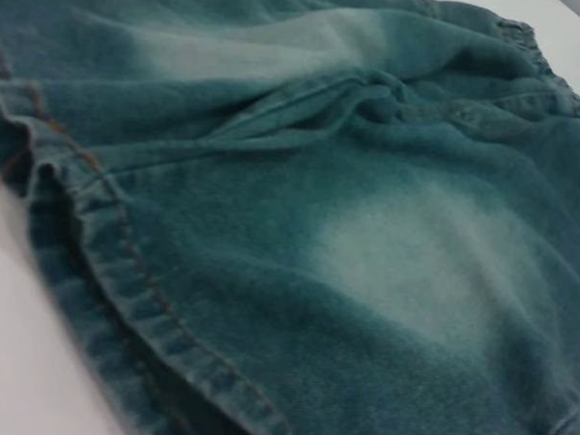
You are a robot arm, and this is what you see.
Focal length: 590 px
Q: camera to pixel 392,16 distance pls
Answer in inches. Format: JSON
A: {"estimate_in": 16.0}
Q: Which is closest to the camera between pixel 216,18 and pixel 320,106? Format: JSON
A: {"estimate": "pixel 320,106"}
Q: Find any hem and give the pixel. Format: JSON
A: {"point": [129, 271]}
